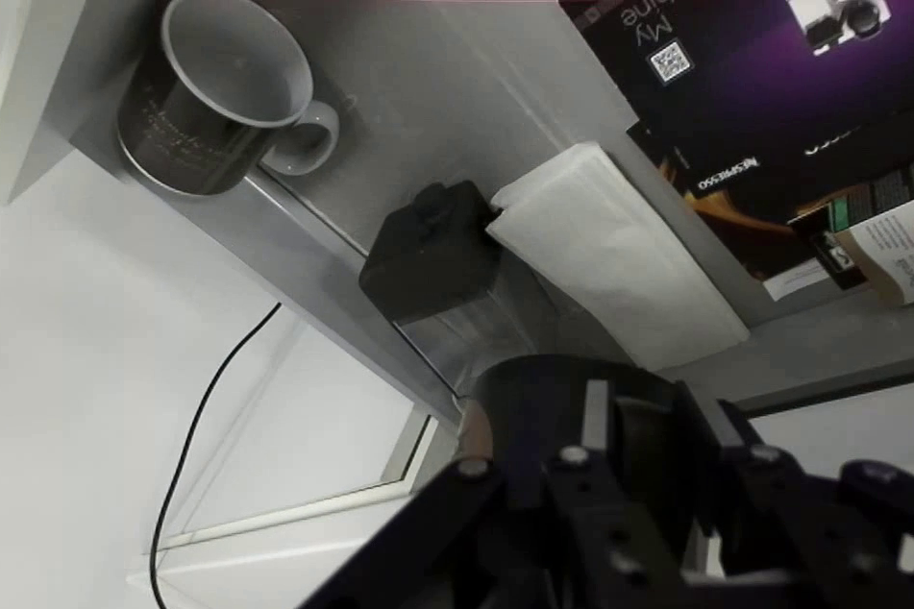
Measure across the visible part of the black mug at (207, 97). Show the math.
Actual size ≈ 11.3 cm
Edge pixels: (124, 97), (312, 97)
Size in pixels = 312 - 124 = 188 px
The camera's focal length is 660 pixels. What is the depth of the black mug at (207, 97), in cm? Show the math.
Distance = focal length * actual size / size in pixels = 660 * 11.3 / 188 = 39.7 cm
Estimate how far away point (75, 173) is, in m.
1.00
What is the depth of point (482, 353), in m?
0.50
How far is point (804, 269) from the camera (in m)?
0.44
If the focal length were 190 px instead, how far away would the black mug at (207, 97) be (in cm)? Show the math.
Distance = focal length * actual size / size in pixels = 190 * 11.3 / 188 = 11.4 cm
